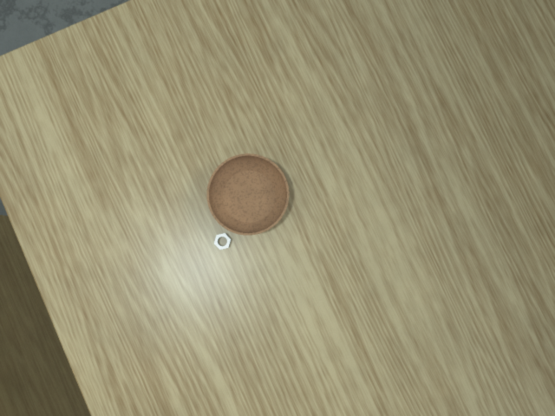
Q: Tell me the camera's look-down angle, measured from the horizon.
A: 85°
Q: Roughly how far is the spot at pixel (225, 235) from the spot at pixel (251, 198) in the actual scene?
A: 49 mm
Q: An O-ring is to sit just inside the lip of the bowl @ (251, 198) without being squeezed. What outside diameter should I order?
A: 82 mm
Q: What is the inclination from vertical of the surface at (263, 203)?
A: 90°
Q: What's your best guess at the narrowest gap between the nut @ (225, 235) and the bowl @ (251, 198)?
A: 12 mm
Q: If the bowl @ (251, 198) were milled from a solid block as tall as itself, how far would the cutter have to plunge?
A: 24 mm
